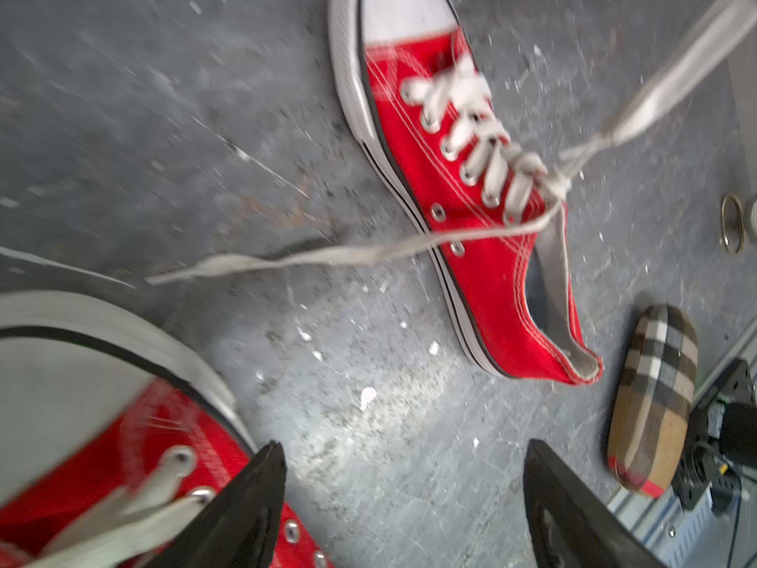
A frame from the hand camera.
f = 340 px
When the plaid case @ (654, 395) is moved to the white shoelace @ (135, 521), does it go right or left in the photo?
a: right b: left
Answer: b
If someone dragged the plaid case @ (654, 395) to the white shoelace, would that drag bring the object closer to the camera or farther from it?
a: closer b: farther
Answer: a
